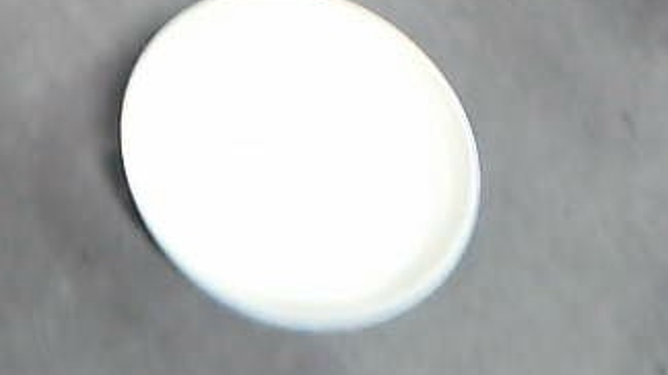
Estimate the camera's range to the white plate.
0.529 metres
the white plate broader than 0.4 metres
no
